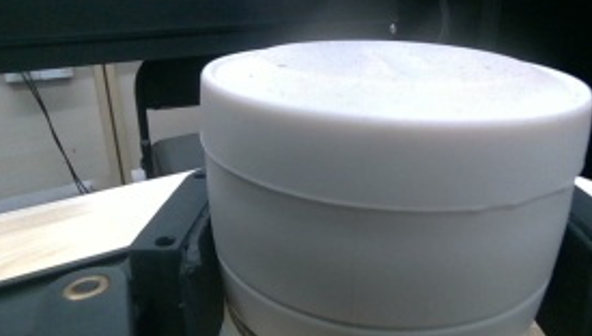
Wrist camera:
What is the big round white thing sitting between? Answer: It is between the dark fingers of the gripper.
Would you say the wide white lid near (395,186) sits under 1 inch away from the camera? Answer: nope
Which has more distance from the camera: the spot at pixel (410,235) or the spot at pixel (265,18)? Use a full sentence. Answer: Between the spot at pixel (265,18) and the spot at pixel (410,235), the greater distance from the camera belongs to the spot at pixel (265,18).
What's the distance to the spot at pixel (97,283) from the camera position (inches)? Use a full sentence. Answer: From where the picture was taken, the spot at pixel (97,283) is about 2.7 inches away.
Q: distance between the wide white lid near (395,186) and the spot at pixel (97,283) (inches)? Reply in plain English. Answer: Straight-line distance, the wide white lid near (395,186) to the spot at pixel (97,283): 1.8 inches.
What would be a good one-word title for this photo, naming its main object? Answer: Container
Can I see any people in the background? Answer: No, nobody is in view.
